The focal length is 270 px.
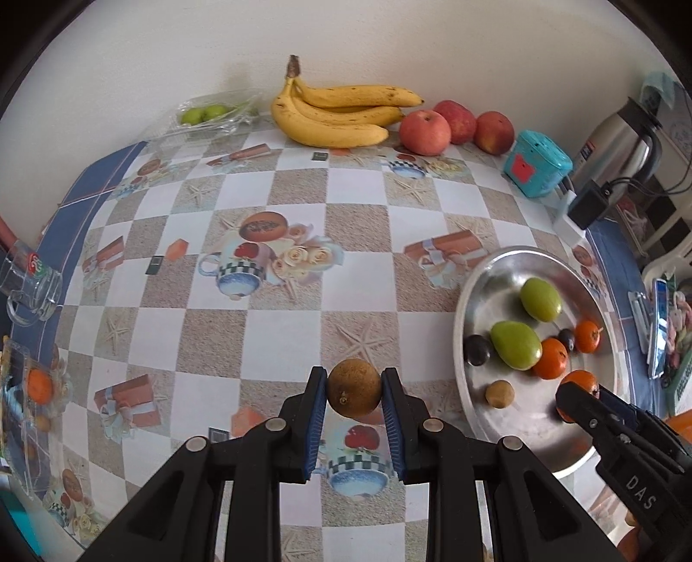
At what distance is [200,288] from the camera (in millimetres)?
230

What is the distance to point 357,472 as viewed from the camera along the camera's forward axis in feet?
0.57

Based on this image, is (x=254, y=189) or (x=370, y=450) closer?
(x=370, y=450)

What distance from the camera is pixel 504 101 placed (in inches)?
12.94

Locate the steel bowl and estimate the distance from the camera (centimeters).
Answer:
[480,281], 22.0 centimeters

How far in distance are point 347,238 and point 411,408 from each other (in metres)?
0.20

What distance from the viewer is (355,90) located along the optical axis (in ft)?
0.95

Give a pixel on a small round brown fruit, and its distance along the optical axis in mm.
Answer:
[354, 388], 103 mm

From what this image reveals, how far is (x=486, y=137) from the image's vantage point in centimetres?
32.9

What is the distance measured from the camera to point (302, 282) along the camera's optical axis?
0.24 metres

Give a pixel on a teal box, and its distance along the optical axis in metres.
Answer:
[536, 164], 0.267 metres

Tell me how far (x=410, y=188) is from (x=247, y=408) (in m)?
0.29

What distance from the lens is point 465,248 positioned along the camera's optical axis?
0.867 feet

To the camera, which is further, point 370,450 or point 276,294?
point 276,294

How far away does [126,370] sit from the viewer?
7.46 inches

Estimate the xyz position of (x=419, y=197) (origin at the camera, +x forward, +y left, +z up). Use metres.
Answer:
(0.288, -0.081, 0.125)

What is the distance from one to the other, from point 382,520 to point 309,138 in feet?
1.40

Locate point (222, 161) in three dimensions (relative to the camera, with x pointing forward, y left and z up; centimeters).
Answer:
(30.7, 18.1, 20.3)

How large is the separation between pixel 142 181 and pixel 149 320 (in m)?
0.26

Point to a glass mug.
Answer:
[30,285]

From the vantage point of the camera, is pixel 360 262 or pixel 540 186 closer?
pixel 360 262
